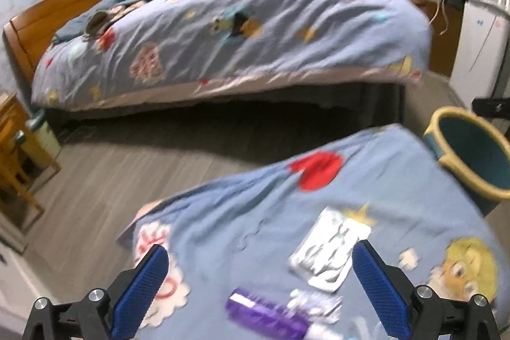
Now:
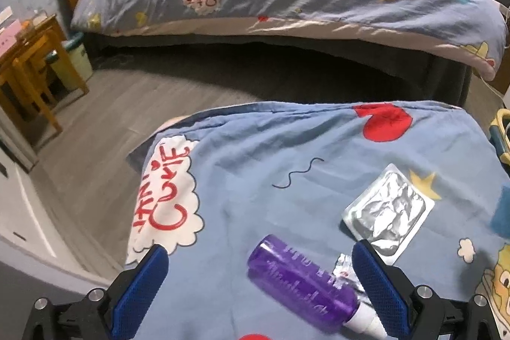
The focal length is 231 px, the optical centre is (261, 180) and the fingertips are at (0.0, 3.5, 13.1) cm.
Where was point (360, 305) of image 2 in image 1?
[311, 325]
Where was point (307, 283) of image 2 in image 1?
[268, 316]
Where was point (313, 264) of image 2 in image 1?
[271, 302]
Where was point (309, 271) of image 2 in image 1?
[269, 307]
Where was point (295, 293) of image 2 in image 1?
[263, 325]
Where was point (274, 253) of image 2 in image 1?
[242, 300]
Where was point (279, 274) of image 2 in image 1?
[249, 314]
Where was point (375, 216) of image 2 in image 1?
[315, 257]
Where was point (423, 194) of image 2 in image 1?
[359, 225]
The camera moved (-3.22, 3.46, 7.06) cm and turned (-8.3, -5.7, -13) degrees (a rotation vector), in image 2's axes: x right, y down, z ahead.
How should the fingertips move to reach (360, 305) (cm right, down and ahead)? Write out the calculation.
In image 1: (311, 325)
Lens distortion: too large to triangulate
Depth ≈ 14.0 cm
Right of the camera ≈ 7.3 cm
Down from the camera ≈ 9.1 cm
From the fingertips = (right, down, depth) - fingertips = (7.3, 9.1, 14.0) - (0.0, 3.5, 13.1) = (7.3, 5.6, 0.9) cm
Would the fingertips close on that exact spot? no
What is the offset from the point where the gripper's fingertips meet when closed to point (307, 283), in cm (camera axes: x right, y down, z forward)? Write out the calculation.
In image 1: (268, 316)
Lens distortion: too large to triangulate
Depth ≈ 14.7 cm
Right of the camera ≈ 3.2 cm
Down from the camera ≈ 7.1 cm
From the fingertips = (right, down, depth) - fingertips = (3.2, 7.1, 14.7) - (0.0, 3.5, 13.1) = (3.2, 3.6, 1.6) cm
Would the fingertips close on that exact spot? no
